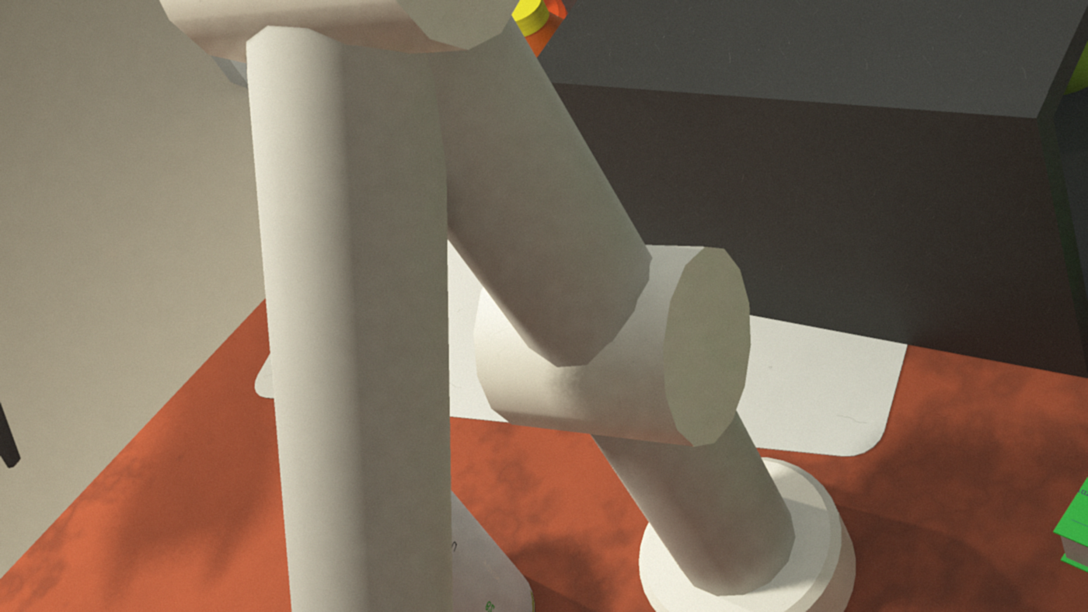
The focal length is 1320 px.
- pixel column 15, row 155 z-depth (centimetres): 292.2
- d_depth(pixel column 753, row 394, pixel column 305, row 443) (centimetres): 29.2
- pixel column 554, row 345 camera range (centimetres): 46.6
